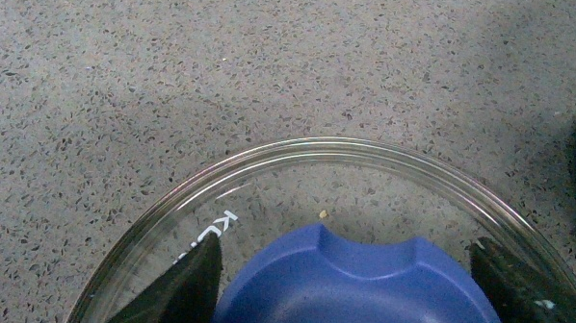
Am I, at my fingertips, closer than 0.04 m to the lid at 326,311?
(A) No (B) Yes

B

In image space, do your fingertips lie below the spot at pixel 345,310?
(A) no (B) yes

A

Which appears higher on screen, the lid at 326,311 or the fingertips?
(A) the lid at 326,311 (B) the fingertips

B

